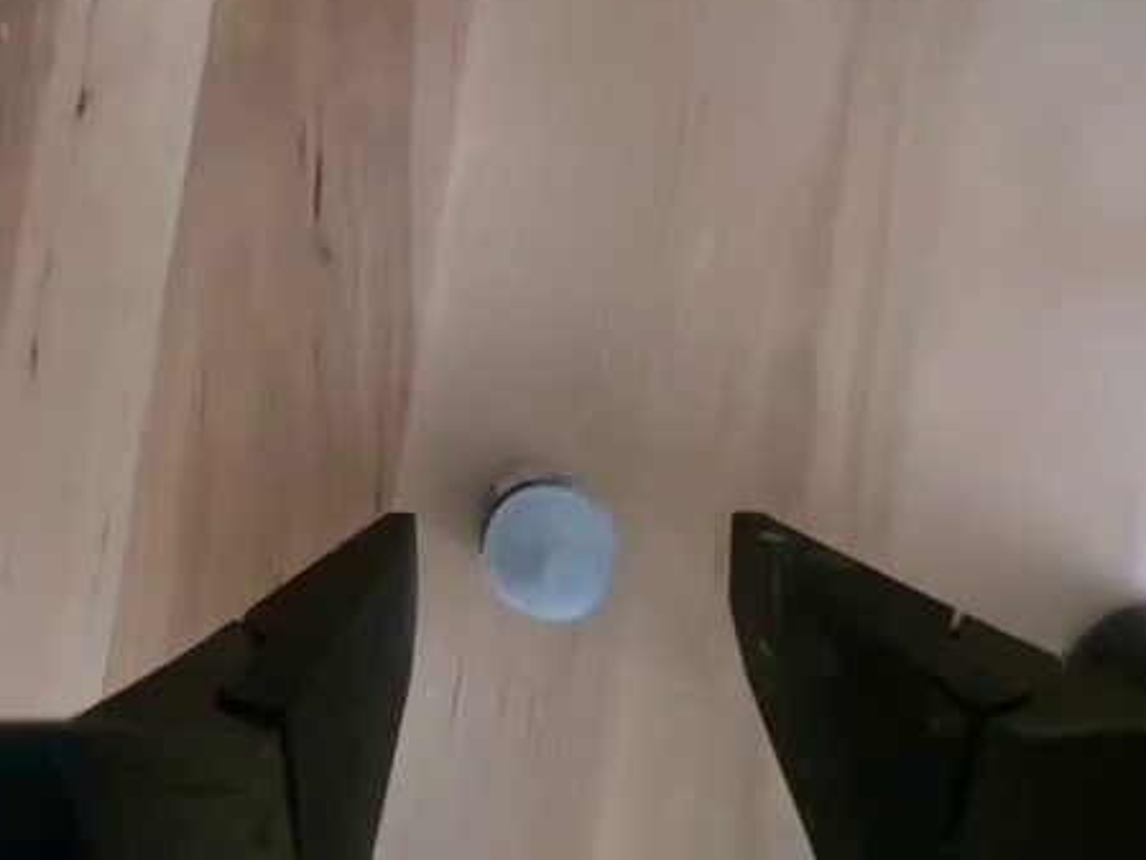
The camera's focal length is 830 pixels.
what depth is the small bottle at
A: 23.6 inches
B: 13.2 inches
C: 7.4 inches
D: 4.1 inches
D
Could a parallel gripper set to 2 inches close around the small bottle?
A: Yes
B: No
A
